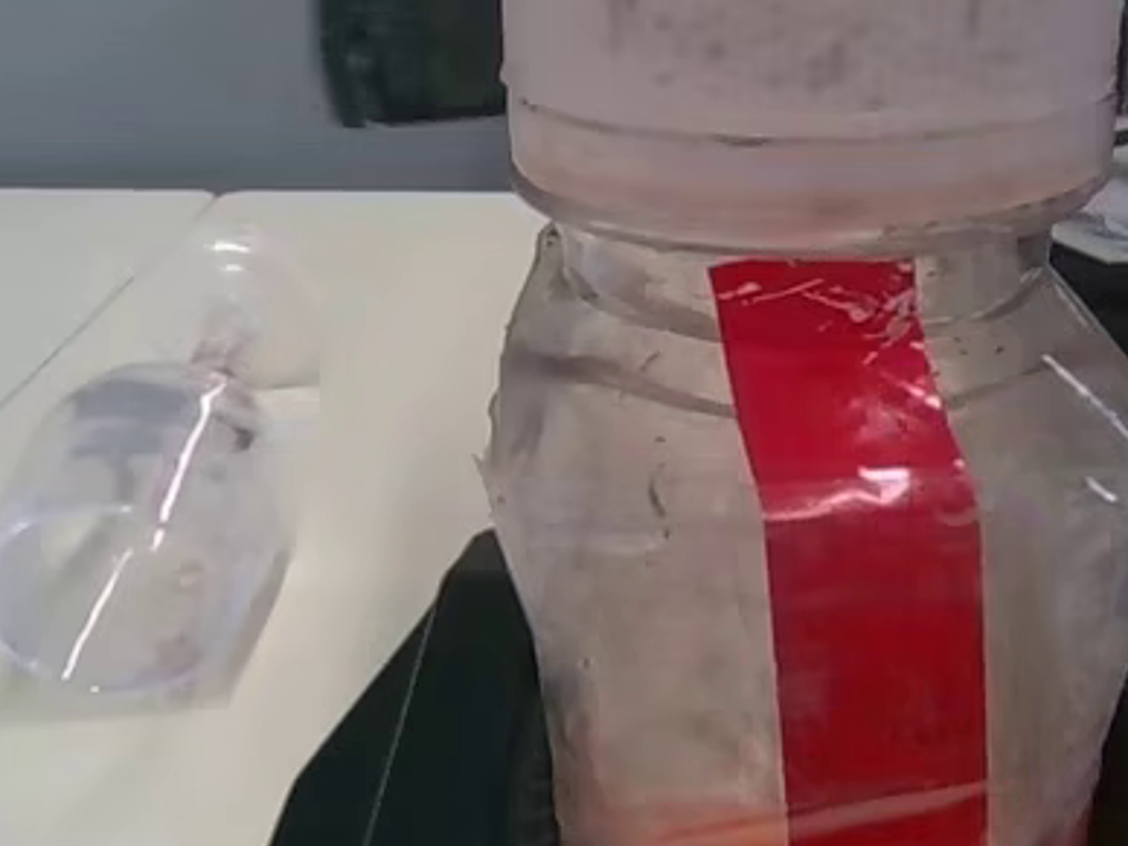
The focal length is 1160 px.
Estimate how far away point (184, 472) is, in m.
0.291
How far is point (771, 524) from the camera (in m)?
0.058
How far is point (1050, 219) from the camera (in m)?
0.063
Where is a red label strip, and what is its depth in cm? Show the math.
Position in the image: (853, 609)
Endpoints: (779, 701), (985, 679)
Apparent span = √((985 - 779)² + (701 - 679)²) = 207 px
True span ≈ 1.1 cm
Distance from the camera = focal length × true span / apparent span = 1160 × 1.1 / 207 = 6.2 cm
